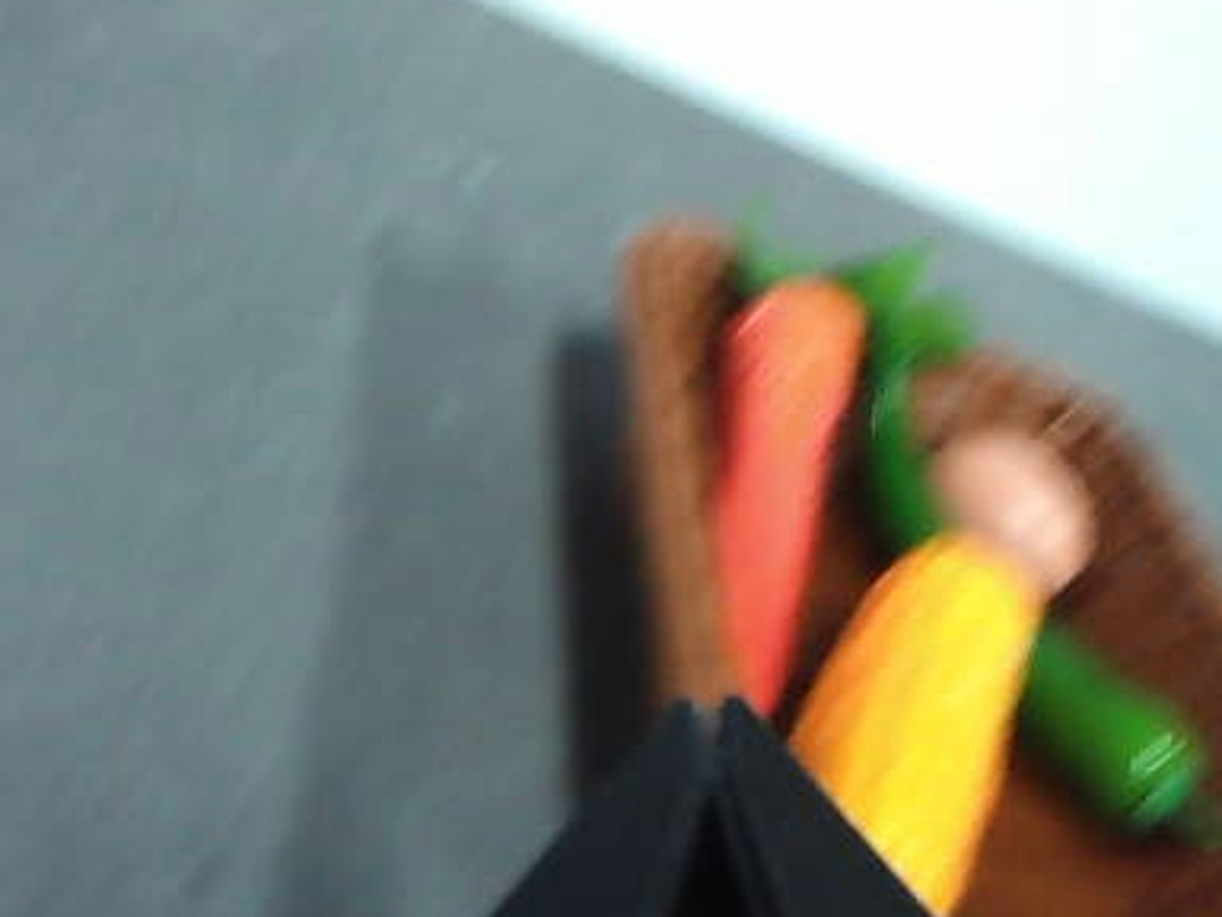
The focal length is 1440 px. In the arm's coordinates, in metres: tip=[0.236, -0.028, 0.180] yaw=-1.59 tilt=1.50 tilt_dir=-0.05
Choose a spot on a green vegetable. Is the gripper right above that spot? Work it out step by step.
Green vegetable: at (1099, 743)
Going straight down, the gripper lands: below the image
Offset right in the image ≈ 0.164 m
Offset up in the image ≈ 0.207 m
Image right, in the arm's axes = (cos(yaw), sin(yaw)) = (cos(-1.59), sin(-1.59)) = (-0.019, -1.000)
Image up, in the arm's axes = (-sin(yaw), cos(yaw)) = (1.000, -0.019)
Move = offset right × image right + offset up × image up = 0.164 × (-0.019, -1.000) + 0.207 × (1.000, -0.019) = (0.204, -0.168) m
Goal = tip + move = (0.236, -0.028) + (0.204, -0.168) = (0.440, -0.196) m
Length of the move = √(0.204² + (-0.168)²) = 0.264 m
Lined up (within 0.02 m)? 0.264 ≥ 0.02, so no
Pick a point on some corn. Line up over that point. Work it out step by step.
Corn: at (930, 708)
Going straight down, the gripper lands: below the image
Offset right in the image ≈ 0.098 m
Offset up in the image ≈ 0.166 m
Image right, in the arm's axes = (cos(yaw), sin(yaw)) = (cos(-1.59), sin(-1.59)) = (-0.019, -1.000)
Image up, in the arm's axes = (-sin(yaw), cos(yaw)) = (1.000, -0.019)
Move = offset right × image right + offset up × image up = 0.098 × (-0.019, -1.000) + 0.166 × (1.000, -0.019) = (0.164, -0.101) m
Goal = tip + move = (0.236, -0.028) + (0.164, -0.101) = (0.400, -0.129) m
Length of the move = √(0.164² + (-0.101)²) = 0.193 m
Lined up before moving (within 0.02 m)? 0.193 ≥ 0.02, so no
